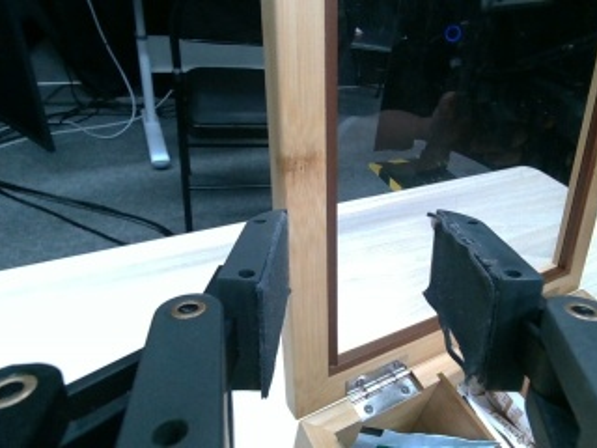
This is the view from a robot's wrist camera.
[request] What's the range from the camera to the wooden stile at (297, 140)?
[reply] 15.0 cm
[request] What's the range from the camera to the spot at (370, 379)?
[reply] 20.4 cm
[request] What's the range from the camera to the spot at (0, 213)?
[reply] 131.7 cm
[request] What's the range from the camera to the spot at (349, 71)?
[reply] 15.5 cm
[request] What's the range from the camera to the spot at (140, 239)?
[reply] 129.2 cm
[request] What's the range from the camera to the spot at (301, 344)?
[reply] 17.8 cm
